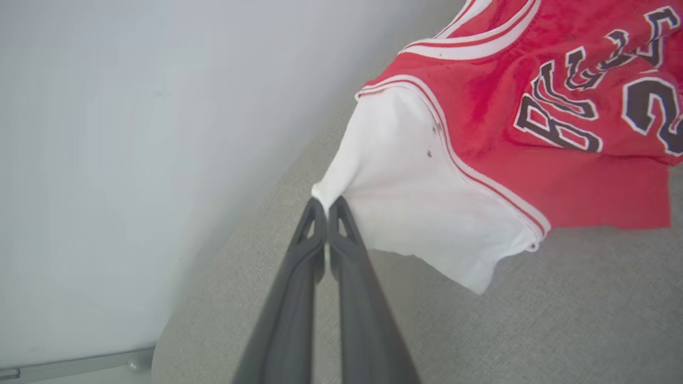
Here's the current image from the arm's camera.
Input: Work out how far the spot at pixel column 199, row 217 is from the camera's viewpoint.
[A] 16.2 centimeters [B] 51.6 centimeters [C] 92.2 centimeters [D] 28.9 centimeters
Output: B
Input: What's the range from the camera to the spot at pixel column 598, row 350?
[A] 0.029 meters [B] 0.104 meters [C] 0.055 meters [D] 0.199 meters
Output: D
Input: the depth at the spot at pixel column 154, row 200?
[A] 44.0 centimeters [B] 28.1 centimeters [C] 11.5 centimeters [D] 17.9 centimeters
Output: A
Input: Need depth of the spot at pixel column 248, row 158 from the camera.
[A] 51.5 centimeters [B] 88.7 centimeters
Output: A
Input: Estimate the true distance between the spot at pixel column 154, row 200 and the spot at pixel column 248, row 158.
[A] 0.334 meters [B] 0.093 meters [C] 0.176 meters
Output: C
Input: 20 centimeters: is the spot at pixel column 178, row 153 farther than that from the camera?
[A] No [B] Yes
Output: B
